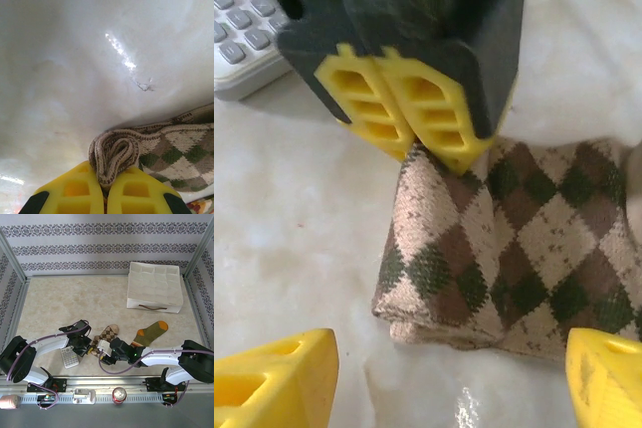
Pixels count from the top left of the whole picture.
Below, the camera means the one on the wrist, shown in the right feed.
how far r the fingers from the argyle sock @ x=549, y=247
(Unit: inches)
2.4
